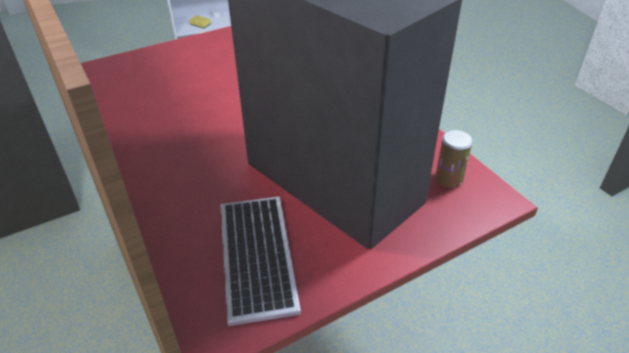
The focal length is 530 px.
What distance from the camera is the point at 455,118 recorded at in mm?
2733

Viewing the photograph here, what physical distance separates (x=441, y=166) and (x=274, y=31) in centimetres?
49.0

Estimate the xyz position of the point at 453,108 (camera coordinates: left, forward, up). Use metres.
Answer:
(-0.735, 2.799, 0.359)

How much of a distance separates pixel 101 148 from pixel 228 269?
0.55 metres

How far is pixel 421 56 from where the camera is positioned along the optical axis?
0.86 metres

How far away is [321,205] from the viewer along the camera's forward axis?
44.61 inches

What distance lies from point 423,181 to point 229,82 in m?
0.71

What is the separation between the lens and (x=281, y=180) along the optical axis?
1.21 metres

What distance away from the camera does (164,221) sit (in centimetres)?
115.0

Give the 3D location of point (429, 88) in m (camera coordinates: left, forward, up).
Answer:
(-0.203, 0.932, 0.154)

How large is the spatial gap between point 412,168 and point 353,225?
0.542 feet

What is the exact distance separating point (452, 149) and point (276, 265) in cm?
45.0

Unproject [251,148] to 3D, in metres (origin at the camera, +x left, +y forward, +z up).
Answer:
(0.145, 1.235, 0.065)

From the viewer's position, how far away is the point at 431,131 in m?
1.02

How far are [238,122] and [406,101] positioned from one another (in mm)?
632

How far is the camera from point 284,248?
1068 mm

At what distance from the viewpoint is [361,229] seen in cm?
106.7

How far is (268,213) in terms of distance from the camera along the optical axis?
114.1cm
